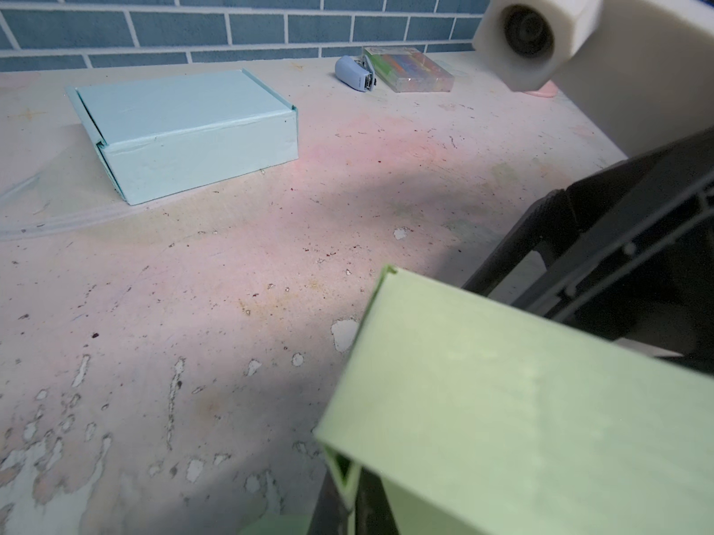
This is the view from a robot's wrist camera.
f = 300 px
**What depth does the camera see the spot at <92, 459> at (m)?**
About 0.119 m.

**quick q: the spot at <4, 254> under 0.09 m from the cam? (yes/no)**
No

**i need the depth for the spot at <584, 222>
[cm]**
Roughly 13.4 cm.

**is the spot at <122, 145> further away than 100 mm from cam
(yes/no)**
Yes

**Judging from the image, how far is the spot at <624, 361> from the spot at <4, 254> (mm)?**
Looks like 303 mm.

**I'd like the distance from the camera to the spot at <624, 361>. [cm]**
The camera is 6.1 cm from the spot at <624, 361>.

